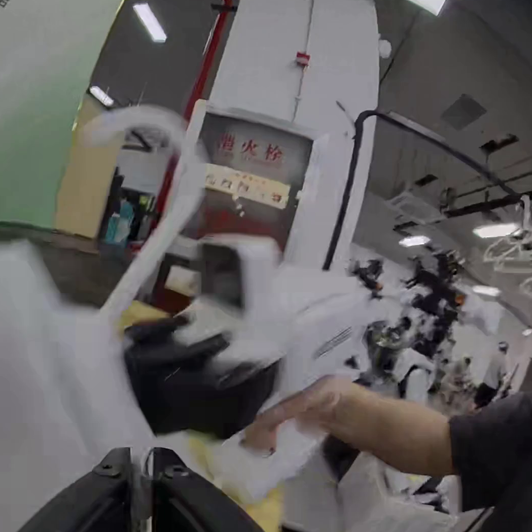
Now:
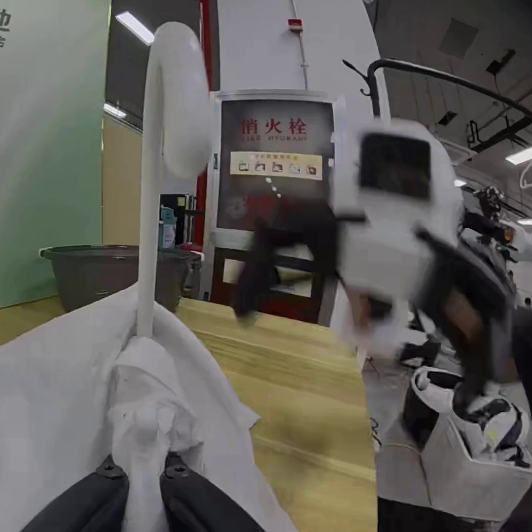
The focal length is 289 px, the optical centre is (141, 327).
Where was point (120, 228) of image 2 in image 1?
[73, 214]
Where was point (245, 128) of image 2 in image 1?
[221, 143]
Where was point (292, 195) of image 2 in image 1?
[252, 217]
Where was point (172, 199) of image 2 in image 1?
[135, 195]
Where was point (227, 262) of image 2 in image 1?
[175, 269]
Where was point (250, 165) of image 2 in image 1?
[217, 179]
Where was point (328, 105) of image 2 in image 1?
[309, 141]
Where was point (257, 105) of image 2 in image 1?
[239, 124]
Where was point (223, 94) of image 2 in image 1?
[210, 105]
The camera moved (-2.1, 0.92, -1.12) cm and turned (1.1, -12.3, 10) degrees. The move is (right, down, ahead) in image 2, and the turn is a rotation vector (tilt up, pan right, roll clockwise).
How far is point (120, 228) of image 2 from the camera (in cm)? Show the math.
Match in image 1: (73, 214)
Lens distortion: too large to triangulate
Estimated depth ≈ 110.1 cm
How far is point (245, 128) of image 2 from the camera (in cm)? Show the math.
Match in image 1: (221, 143)
Lens distortion: too large to triangulate
Estimated depth ≈ 113.6 cm
